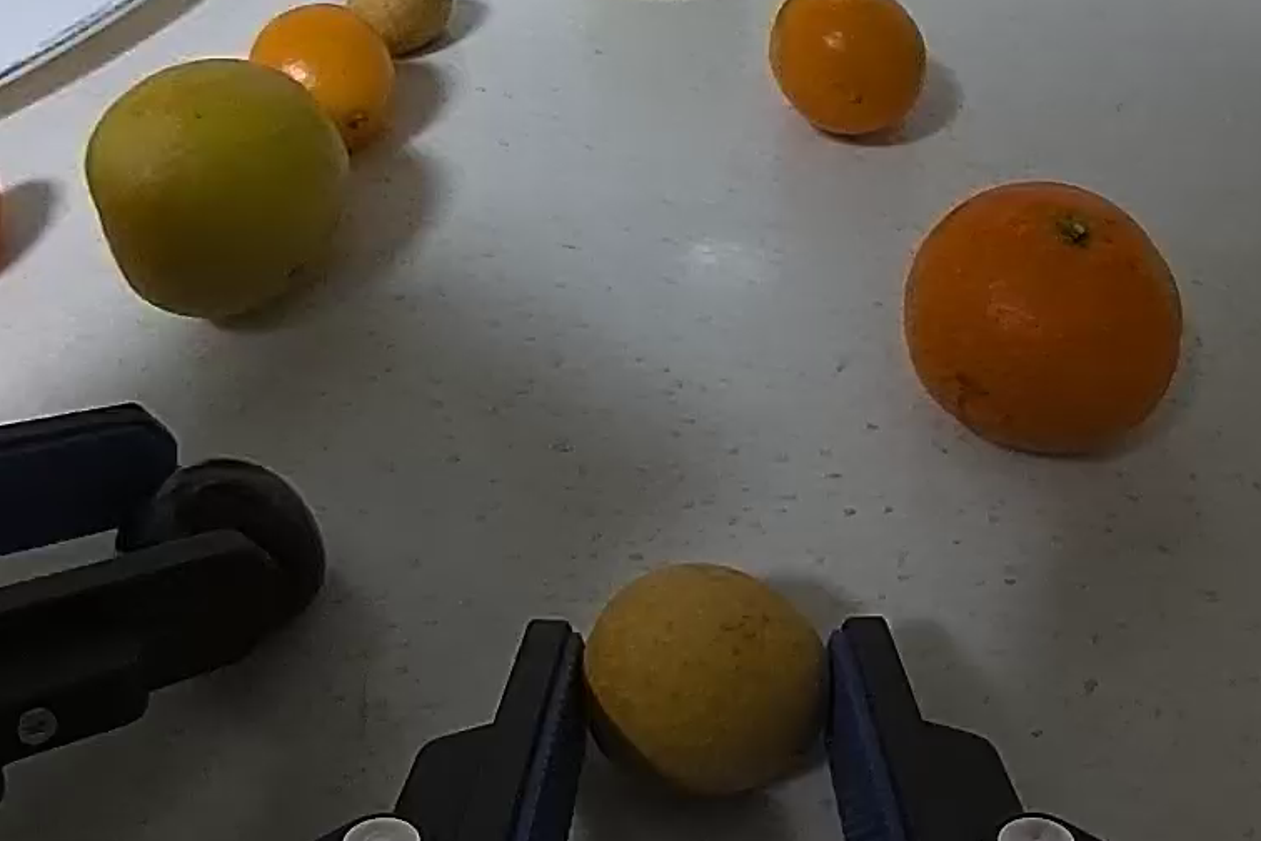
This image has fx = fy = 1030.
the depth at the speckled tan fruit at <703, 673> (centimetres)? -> In this image, the depth of the speckled tan fruit at <703, 673> is roughly 11 cm.
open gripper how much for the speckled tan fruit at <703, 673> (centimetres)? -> Measured across, the speckled tan fruit at <703, 673> comes to 3 cm.
